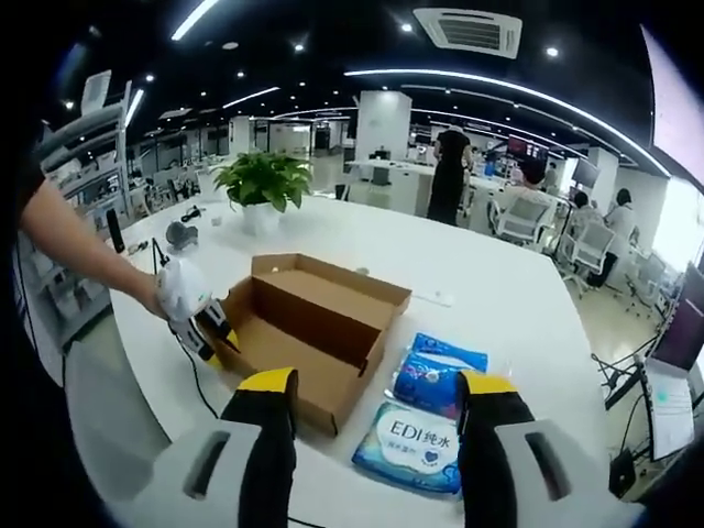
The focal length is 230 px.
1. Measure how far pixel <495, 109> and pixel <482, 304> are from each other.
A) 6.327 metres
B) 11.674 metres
A
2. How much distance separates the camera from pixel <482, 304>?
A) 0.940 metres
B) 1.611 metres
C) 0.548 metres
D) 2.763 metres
C
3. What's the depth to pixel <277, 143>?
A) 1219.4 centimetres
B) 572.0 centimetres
B
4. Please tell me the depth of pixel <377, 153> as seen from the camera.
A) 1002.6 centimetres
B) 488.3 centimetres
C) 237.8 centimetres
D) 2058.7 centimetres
B
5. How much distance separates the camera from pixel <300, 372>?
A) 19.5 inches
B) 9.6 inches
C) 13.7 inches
C
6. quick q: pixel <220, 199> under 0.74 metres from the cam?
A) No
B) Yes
A
